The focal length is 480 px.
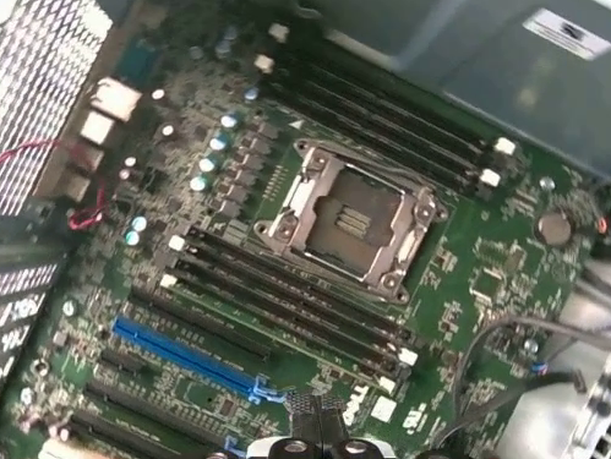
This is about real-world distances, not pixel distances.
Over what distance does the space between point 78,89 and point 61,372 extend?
167mm

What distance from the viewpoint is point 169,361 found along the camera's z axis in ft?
0.95

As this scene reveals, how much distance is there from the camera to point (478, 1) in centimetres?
19.6

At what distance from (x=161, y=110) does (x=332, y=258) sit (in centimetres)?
13.7

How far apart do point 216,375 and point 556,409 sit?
8.83 inches

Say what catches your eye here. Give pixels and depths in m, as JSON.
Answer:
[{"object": "case wall", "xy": [538, 4], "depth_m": 0.182}]

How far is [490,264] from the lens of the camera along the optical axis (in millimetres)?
302

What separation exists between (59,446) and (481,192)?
288mm

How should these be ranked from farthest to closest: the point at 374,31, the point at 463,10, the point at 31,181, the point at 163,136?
the point at 163,136 > the point at 374,31 > the point at 31,181 > the point at 463,10

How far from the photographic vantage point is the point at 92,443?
0.28m

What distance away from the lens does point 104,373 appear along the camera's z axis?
286 millimetres

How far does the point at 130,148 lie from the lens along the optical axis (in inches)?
11.28

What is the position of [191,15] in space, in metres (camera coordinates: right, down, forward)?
(-0.069, -0.130, 0.290)

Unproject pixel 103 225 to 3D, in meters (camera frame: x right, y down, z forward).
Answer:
(-0.122, -0.002, 0.286)

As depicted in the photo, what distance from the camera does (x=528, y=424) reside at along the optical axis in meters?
0.32

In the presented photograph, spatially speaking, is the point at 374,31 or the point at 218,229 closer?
the point at 374,31

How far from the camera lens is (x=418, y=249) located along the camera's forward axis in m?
0.30

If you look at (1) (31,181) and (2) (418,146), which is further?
(2) (418,146)
